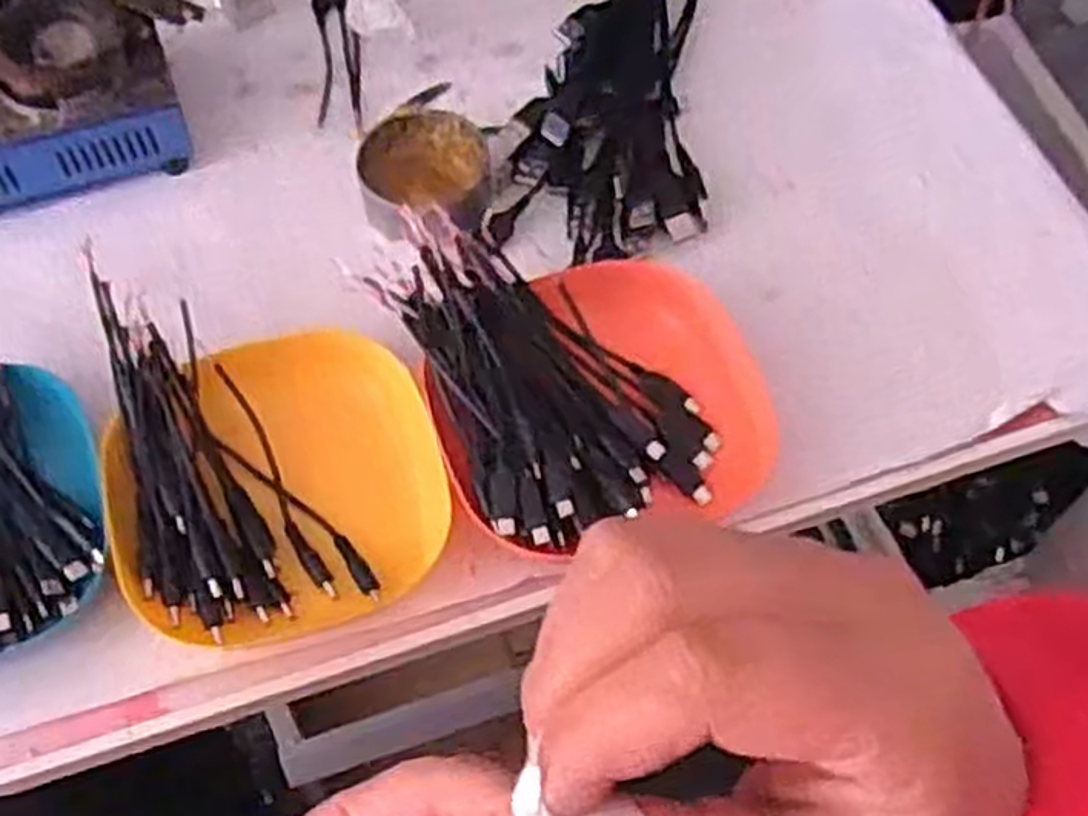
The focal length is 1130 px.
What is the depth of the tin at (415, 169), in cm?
55.5
